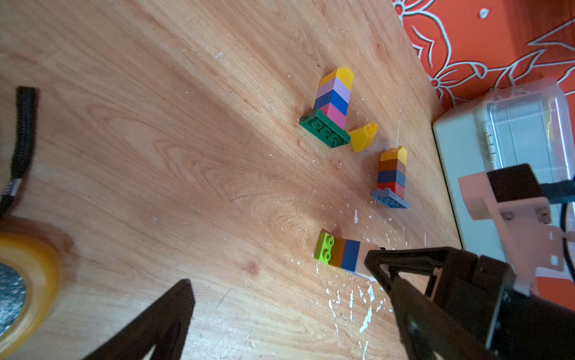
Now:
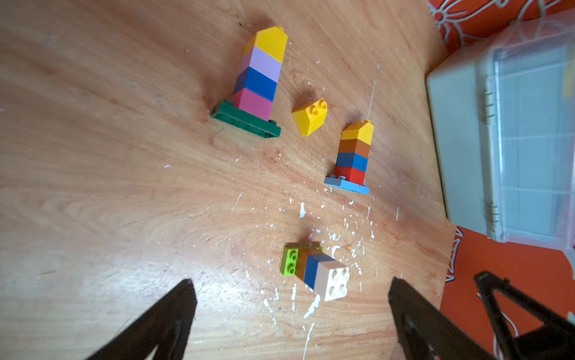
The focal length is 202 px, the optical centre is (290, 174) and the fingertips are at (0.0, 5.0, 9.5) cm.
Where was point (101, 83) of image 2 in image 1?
[240, 87]
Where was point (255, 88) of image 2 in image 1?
[336, 105]
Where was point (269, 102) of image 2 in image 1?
[344, 116]
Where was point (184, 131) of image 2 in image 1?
[283, 131]
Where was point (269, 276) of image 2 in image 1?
[333, 275]
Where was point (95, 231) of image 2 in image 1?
[221, 197]
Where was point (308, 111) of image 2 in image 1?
[365, 129]
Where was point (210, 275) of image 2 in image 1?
[291, 261]
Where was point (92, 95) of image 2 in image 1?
[234, 94]
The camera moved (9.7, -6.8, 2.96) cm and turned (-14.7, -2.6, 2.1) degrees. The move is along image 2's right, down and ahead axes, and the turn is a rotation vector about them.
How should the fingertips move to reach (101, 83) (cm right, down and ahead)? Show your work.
In image 1: (240, 87)
Lens distortion: small
With the camera's turn undone = (240, 87) rotated by (14.7, 2.6, -2.1) degrees = (238, 20)
Shift in x = 238 - 101 = 137 px
Pixels from centre = 238 - 290 = -52 px
Depth = (focal length × move right - pixels from centre × move ahead) / shift = (202 × 9.7 - (-52) × 2.96) / 137 = (1959.4 - (-153.92)) / 137 = 2113.32 / 137 = 15.4 cm
Right of the camera ≈ -14.5 cm
Down from the camera ≈ -6.5 cm
From the fingertips = (right, down, depth) - fingertips = (-14.5, -6.5, 15.4) - (0.0, 5.0, 9.5) = (-14.5, -11.5, 5.9) cm
Between the fingers? no
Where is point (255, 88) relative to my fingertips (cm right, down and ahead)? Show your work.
In image 1: (336, 105)
Lens distortion: small
With the camera's turn undone = (336, 105) rotated by (14.7, 2.6, -2.1) degrees = (349, 36)
Shift in x = 349 - 255 = 94 px
Pixels from centre = 349 - 290 = 59 px
Depth = (focal length × move right - pixels from centre × move ahead) / shift = (202 × 9.7 - 59 × 2.96) / 94 = (1959.4 - 174.64) / 94 = 1784.76 / 94 = 19.0 cm
Right of the camera ≈ -3.2 cm
Down from the camera ≈ -7.5 cm
From the fingertips = (right, down, depth) - fingertips = (-3.2, -7.5, 19.0) - (0.0, 5.0, 9.5) = (-3.2, -12.5, 9.5) cm
Between the fingers? no
